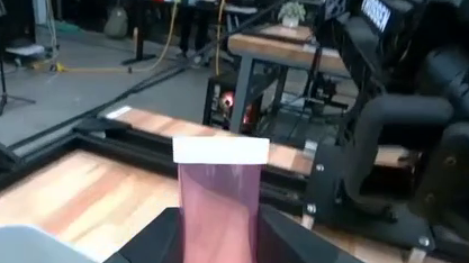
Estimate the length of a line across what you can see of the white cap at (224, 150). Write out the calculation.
Real size: about 2.5 cm
Edges: (173, 150), (268, 150)
Apparent size = 268 - 173 = 95 px
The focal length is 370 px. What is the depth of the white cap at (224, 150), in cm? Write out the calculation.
Depth = focal length * real size / apparent size = 370 * 2.5 / 95 = 9.7 cm
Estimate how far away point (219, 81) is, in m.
2.175
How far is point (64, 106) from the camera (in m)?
2.804
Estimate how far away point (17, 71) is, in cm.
348.7
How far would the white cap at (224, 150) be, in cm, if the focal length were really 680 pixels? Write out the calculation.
Depth = focal length * real size / apparent size = 680 * 2.5 / 95 = 17.9 cm
